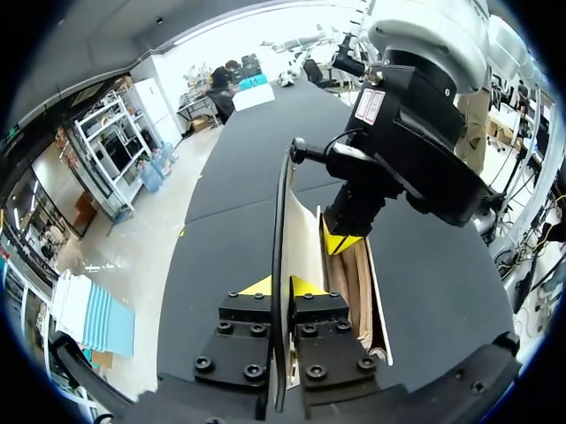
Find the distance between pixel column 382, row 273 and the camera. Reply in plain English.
That's 0.9 ft.

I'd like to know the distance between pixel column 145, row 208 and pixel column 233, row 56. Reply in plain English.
It's about 13.8 ft.

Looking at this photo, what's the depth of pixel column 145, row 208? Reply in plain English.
It's roughly 7.8 ft from the lens.

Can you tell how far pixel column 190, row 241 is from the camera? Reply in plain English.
Depth: 1.4 ft.

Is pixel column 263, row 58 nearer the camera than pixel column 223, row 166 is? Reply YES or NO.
NO.

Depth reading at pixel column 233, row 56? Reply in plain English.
Roughly 11.5 ft.

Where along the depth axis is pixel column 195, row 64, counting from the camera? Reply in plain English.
11.4 ft, roughly.

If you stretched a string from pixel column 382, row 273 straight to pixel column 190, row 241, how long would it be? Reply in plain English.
About 1.4 ft apart.

